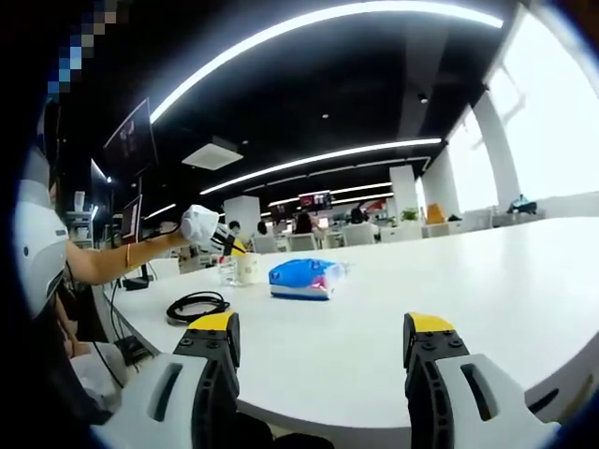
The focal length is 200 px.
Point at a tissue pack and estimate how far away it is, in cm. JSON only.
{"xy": [304, 278], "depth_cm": 37.8}
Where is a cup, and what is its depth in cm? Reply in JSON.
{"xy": [248, 267], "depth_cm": 51.5}
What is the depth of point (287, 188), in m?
5.68
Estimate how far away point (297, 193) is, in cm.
565.3
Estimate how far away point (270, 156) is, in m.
4.58
